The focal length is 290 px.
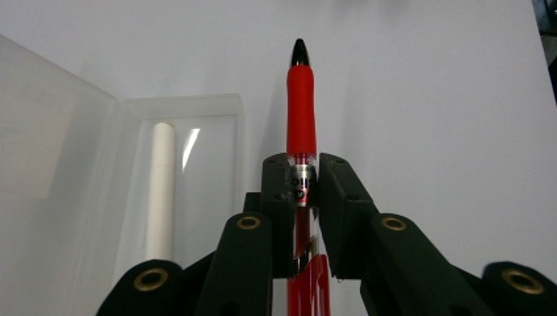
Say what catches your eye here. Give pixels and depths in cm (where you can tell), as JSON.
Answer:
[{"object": "red pen", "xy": [300, 119], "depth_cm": 9.4}, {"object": "clear plastic case", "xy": [99, 171]}, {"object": "white stick", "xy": [159, 191], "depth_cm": 15.4}]

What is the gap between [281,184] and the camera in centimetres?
7.9

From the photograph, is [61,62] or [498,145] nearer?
[498,145]

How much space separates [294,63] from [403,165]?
95 millimetres

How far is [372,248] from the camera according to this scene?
67mm

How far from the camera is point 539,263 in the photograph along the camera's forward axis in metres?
0.137

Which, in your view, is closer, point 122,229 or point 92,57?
point 122,229

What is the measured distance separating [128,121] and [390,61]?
0.177 metres

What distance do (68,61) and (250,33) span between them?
136mm

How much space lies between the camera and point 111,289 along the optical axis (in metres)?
0.148

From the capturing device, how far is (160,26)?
215 mm

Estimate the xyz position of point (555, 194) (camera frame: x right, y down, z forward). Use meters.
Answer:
(0.145, 0.019, 0.149)

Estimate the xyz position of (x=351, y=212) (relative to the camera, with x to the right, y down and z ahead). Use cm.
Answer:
(1.8, 1.3, 7.1)

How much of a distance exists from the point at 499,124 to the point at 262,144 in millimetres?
140

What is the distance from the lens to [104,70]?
20.4 centimetres

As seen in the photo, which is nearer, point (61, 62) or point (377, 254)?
point (377, 254)

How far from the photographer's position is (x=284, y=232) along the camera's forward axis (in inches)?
2.89

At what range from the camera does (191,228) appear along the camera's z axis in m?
0.156
